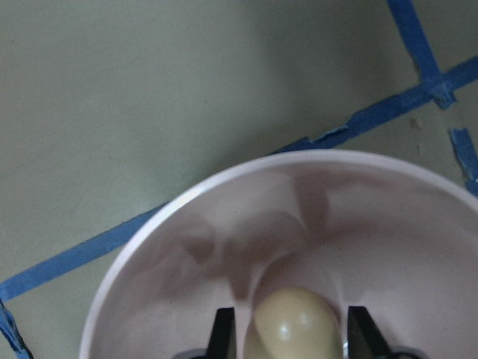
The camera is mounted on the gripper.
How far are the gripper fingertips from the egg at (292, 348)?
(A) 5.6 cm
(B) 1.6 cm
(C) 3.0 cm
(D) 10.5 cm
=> (B)
